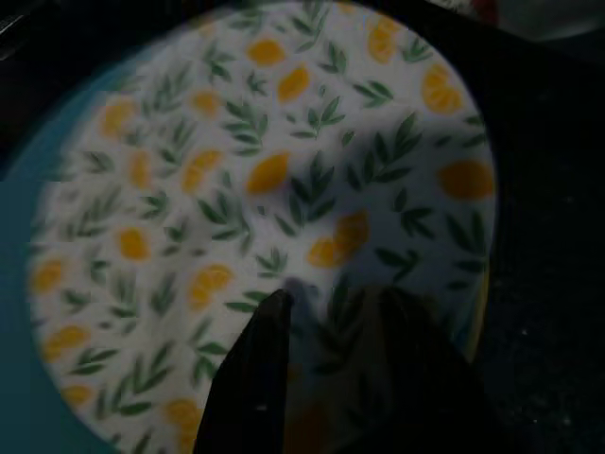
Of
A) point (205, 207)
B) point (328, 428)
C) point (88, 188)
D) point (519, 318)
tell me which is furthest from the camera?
point (88, 188)

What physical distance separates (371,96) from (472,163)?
0.046 m

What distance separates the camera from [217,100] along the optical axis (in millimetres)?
177

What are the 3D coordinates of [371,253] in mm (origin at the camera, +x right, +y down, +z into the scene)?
(21, 9, 121)

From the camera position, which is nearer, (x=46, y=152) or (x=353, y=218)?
(x=353, y=218)

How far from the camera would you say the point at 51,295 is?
0.151m

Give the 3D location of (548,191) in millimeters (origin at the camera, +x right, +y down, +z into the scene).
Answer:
(89, -13, 140)

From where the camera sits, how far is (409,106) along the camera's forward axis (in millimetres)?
137

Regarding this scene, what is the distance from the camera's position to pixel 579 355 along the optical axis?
0.390 ft

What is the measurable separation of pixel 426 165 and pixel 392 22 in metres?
0.064

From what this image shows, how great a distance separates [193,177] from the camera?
0.165m

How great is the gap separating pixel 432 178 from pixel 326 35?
7.6 centimetres

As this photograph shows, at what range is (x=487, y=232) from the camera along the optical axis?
0.117 meters

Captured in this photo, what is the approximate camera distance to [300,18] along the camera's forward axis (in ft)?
0.575

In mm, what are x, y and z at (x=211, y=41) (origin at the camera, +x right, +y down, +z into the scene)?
(-47, -90, 187)

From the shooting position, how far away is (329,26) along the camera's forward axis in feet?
0.510

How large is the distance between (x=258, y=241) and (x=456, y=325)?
0.069m

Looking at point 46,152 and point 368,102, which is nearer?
point 368,102

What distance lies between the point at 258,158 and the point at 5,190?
0.387ft

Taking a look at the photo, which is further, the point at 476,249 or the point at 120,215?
the point at 120,215

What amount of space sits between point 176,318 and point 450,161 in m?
0.114

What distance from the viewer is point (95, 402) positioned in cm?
14.1

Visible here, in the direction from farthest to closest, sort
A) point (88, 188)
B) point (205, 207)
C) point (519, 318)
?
point (88, 188)
point (205, 207)
point (519, 318)
